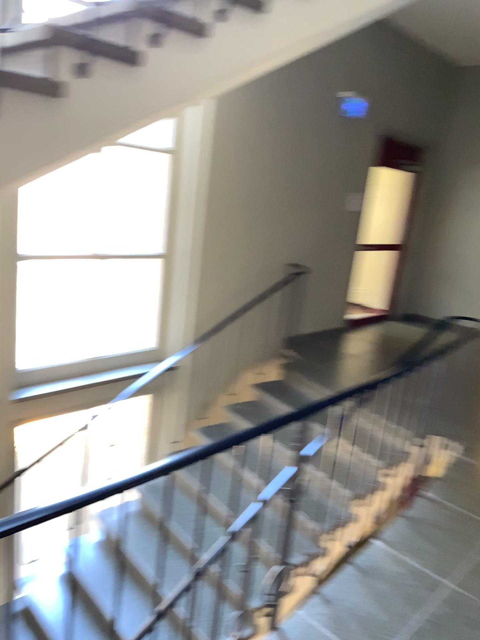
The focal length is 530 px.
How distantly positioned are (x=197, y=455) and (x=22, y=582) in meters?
1.67

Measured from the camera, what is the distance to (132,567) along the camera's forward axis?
388 centimetres

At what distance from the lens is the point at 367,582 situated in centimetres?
235

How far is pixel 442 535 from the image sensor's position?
275 centimetres

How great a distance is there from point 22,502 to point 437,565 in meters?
3.08

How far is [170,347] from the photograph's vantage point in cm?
489

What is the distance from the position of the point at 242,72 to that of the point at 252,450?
10.5 ft

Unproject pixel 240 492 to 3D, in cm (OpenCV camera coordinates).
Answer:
(1, 142, 421)

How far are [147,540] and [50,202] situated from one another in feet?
8.48

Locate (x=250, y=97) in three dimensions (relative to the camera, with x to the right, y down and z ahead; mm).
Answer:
(93, -1847, 4562)

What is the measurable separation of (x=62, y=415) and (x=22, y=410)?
0.38 meters

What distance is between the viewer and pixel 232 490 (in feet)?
14.0

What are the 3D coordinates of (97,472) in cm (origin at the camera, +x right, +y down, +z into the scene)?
(-123, 139, 463)

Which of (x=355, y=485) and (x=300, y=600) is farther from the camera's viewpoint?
(x=355, y=485)

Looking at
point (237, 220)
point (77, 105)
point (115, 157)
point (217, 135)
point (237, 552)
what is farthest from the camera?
point (237, 220)

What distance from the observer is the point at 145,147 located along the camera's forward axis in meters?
4.22

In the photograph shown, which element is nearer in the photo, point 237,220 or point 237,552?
point 237,552

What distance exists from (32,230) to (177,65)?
6.71ft

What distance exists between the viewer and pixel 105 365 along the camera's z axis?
444 cm

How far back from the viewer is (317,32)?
2.34m

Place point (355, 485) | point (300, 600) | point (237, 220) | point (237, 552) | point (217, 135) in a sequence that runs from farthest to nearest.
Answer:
point (237, 220)
point (217, 135)
point (355, 485)
point (237, 552)
point (300, 600)

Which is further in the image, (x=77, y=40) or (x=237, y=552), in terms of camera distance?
(x=237, y=552)

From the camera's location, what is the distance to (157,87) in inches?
75.7
